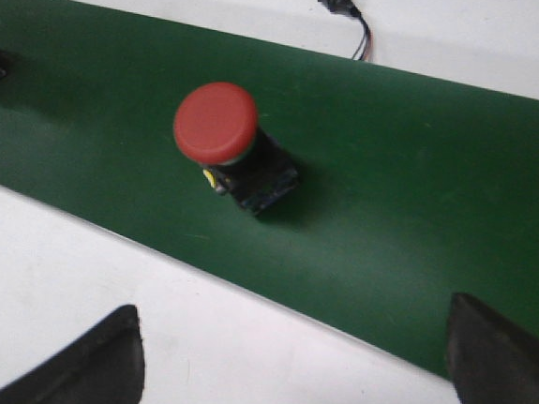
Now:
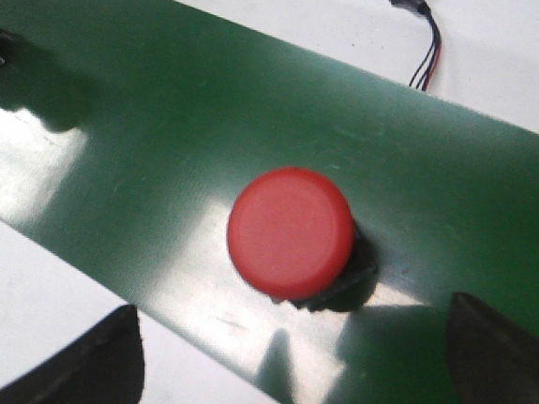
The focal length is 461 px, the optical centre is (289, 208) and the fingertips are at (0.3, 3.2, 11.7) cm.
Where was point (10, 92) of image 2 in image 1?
[13, 95]
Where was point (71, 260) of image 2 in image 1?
[69, 209]
